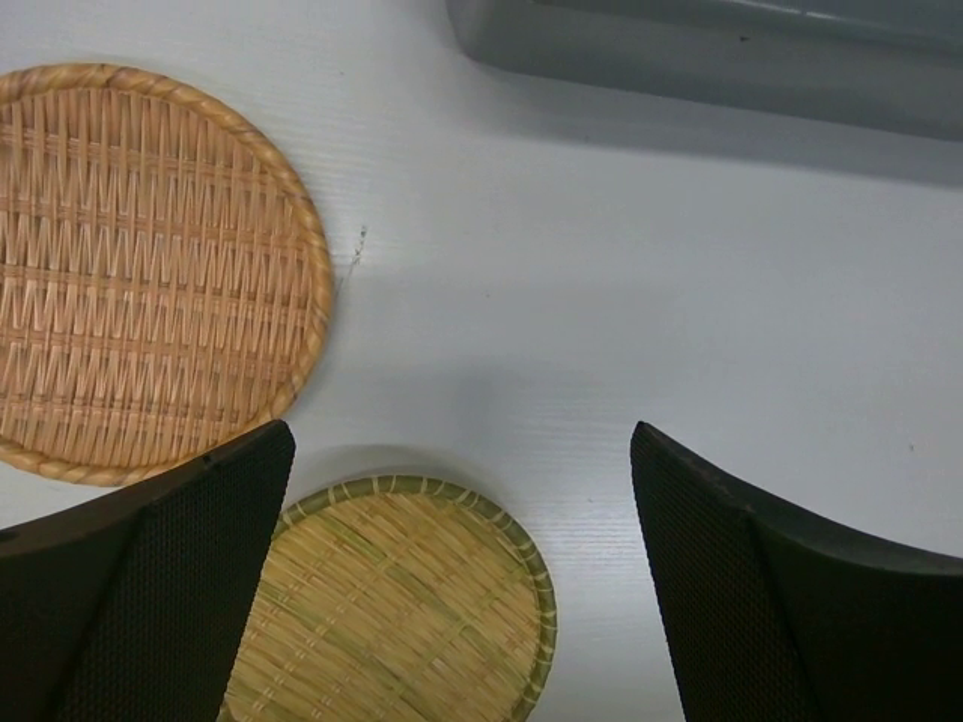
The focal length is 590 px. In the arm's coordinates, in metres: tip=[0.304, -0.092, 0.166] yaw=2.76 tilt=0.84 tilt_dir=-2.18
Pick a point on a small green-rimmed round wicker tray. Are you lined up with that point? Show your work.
Small green-rimmed round wicker tray: pixel (407, 600)
Where the gripper would land, going straight down: (394, 378)
Offset right in the picture ≈ 0.006 m
Offset up in the picture ≈ -0.117 m
Picture right, in the arm's axes = (cos(yaw), sin(yaw)) = (cos(2.76), sin(2.76)) = (-0.928, 0.372)
Picture up, in the arm's axes = (-sin(yaw), cos(yaw)) = (-0.372, -0.928)
Move = offset right · picture right + offset up · picture up = 0.006 · (-0.928, 0.372) + (-0.117) · (-0.372, -0.928) = (0.038, 0.111) m
New position = tip + move = (0.304, -0.092) + (0.038, 0.111) = (0.342, 0.019) m
Distance to move = √(0.038² + 0.111²) = 0.117 m
Lined up (within 0.02 m)? 0.117 ≥ 0.02, so no
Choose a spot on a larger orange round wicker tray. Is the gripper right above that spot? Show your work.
Larger orange round wicker tray: pixel (166, 266)
Where the gripper would land, going straight down: (394, 378)
Offset right in the picture ≈ -0.103 m
Offset up in the picture ≈ 0.052 m
Picture right, in the arm's axes = (cos(yaw), sin(yaw)) = (cos(2.76), sin(2.76)) = (-0.928, 0.372)
Picture up, in the arm's axes = (-sin(yaw), cos(yaw)) = (-0.372, -0.928)
Move = offset right · picture right + offset up · picture up = -0.103 · (-0.928, 0.372) + 0.052 · (-0.372, -0.928) = (0.076, -0.087) m
New position = tip + move = (0.304, -0.092) + (0.076, -0.087) = (0.380, -0.179) m
Distance to move = √(0.076² + (-0.087)²) = 0.116 m
Lined up (within 0.02 m)? 0.116 ≥ 0.02, so no
